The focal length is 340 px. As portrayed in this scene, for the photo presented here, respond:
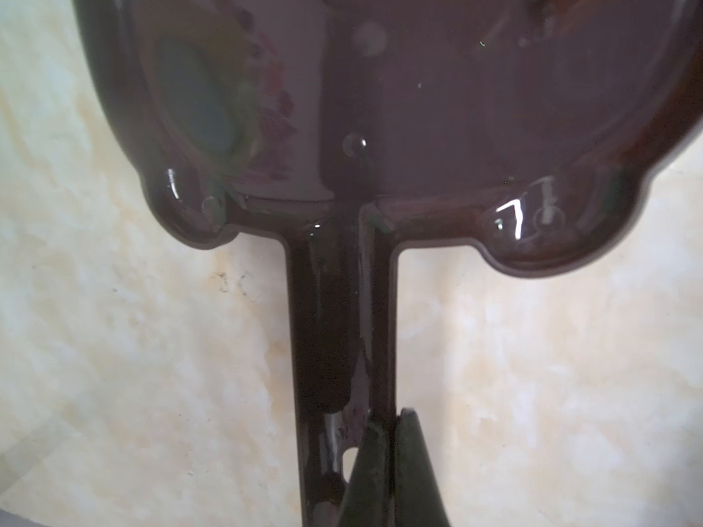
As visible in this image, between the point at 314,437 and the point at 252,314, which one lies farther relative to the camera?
the point at 252,314

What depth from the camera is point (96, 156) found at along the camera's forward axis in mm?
167

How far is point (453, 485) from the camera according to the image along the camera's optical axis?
173 mm

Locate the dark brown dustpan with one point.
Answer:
(448, 103)

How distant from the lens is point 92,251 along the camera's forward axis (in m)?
0.195

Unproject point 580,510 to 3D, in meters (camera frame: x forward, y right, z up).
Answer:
(0.152, 0.108, -0.108)

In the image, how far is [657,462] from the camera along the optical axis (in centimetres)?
12.8

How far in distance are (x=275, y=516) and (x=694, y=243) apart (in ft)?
0.887

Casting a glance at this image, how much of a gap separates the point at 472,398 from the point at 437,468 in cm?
4.9

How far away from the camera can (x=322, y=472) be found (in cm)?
10.5

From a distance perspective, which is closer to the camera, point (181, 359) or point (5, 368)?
point (181, 359)

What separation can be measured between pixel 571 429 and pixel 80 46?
0.254m

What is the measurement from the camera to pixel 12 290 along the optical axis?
0.778ft

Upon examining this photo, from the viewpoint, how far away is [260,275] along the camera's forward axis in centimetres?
16.1

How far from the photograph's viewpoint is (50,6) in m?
0.144

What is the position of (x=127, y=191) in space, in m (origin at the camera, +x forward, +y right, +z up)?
(0.169, -0.105, 0.032)

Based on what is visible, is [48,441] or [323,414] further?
[48,441]

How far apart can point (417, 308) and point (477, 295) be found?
0.025m
